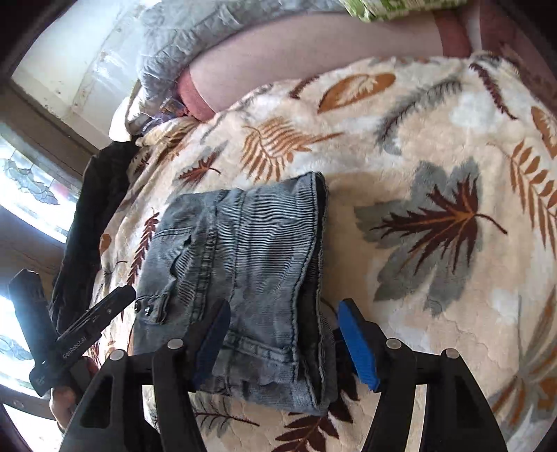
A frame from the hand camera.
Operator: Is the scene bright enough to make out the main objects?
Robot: Yes, the scene is well lit and the main objects are easy to see.
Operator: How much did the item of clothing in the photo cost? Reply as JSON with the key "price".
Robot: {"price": "can't tell from the photo"}
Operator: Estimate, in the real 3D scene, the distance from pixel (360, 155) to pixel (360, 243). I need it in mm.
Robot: 95mm
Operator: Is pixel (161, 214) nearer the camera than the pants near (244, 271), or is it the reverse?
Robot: the pants near (244, 271)
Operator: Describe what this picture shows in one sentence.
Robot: A folded piece of dark grey denim clothing lies on a leaf-patterned cover, with black gripper fingers reaching in from the bottom of the view.
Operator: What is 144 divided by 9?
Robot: 144 divided by 9 is 16.
